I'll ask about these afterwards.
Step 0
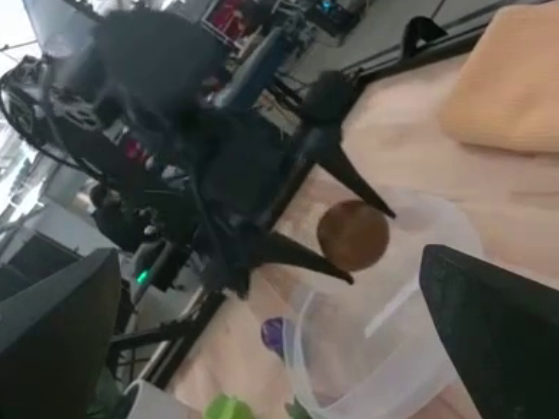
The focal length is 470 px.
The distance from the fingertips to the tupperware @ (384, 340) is thirty centimetres.
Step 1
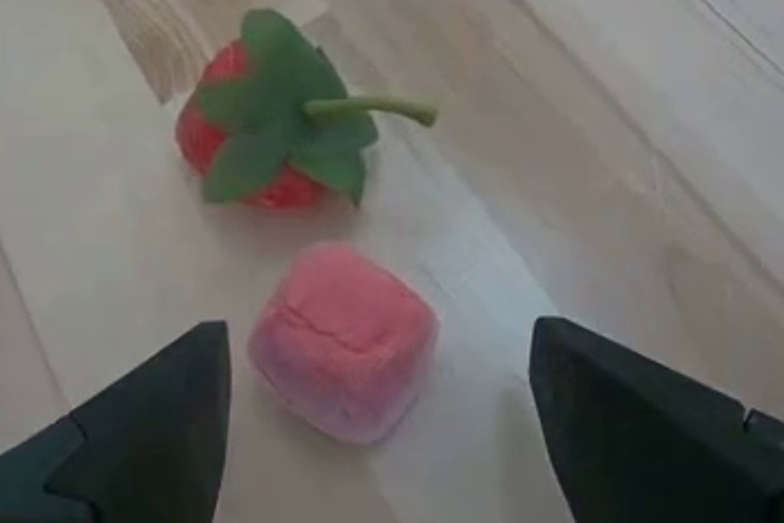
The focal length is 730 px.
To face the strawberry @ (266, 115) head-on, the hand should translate two centimetres left and three centimetres up.
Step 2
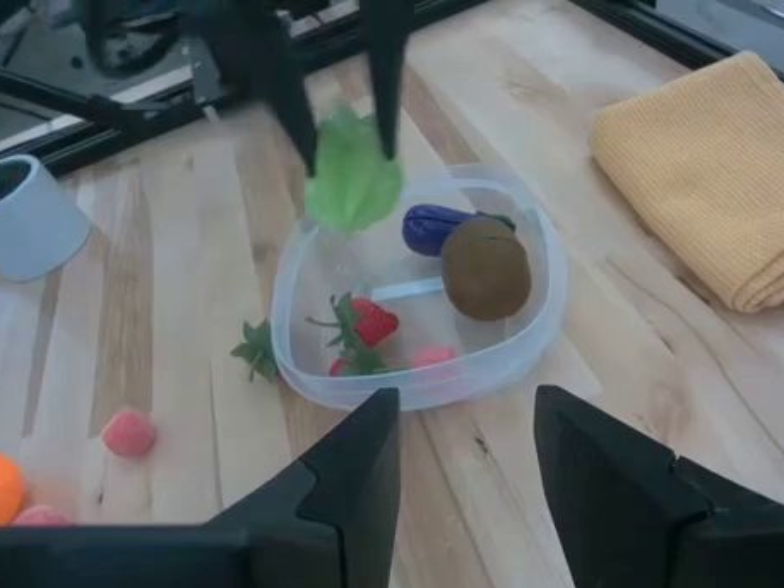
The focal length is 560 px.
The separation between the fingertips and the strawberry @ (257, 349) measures twenty-seven centimetres.
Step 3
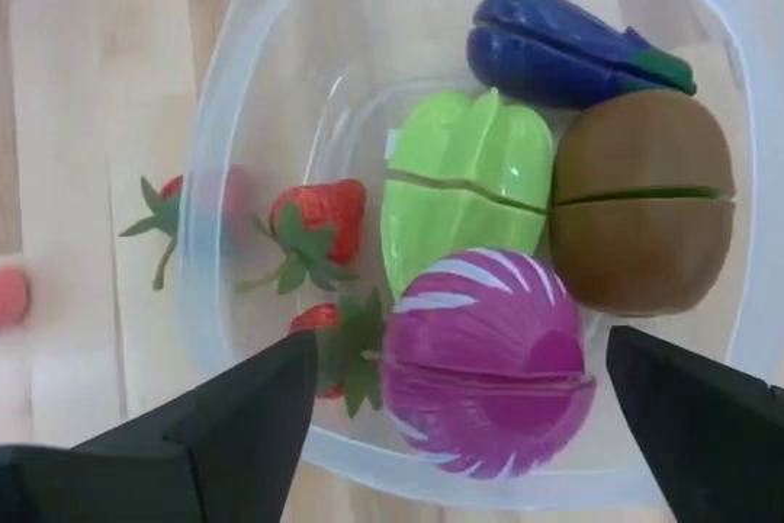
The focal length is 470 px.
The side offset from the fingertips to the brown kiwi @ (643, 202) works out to five centimetres right.
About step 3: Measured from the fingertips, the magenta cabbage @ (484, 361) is one centimetre away.
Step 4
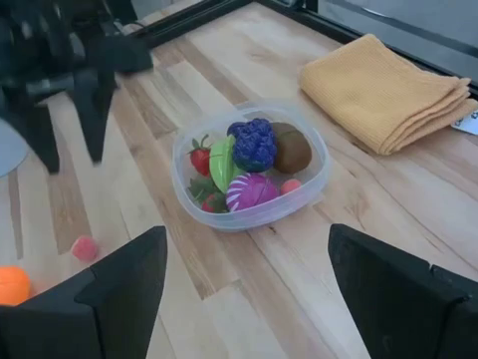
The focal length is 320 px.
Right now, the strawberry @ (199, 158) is thirty centimetres from the gripper tips.
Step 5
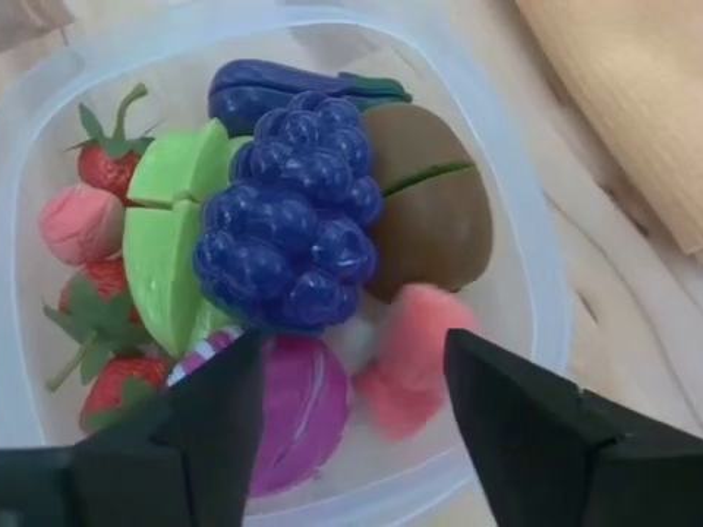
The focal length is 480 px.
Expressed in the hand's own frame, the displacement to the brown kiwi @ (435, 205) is two centimetres right, two centimetres up and four centimetres forward.
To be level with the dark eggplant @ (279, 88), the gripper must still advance eight centimetres.
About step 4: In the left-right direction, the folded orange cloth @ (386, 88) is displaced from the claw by twenty-one centimetres right.
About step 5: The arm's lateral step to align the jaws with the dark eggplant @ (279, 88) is two centimetres left.
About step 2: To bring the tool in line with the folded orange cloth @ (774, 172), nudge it right.
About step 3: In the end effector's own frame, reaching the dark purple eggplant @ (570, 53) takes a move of four centimetres right, seven centimetres up and six centimetres forward.
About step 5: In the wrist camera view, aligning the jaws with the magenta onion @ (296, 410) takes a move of one centimetre left and two centimetres down.
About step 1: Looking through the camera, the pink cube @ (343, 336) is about eleven centimetres away.
